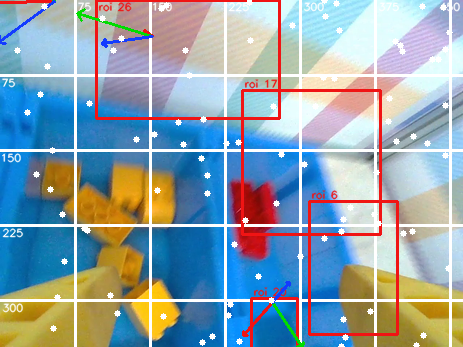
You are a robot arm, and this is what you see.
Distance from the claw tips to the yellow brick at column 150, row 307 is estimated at 0.192 m.
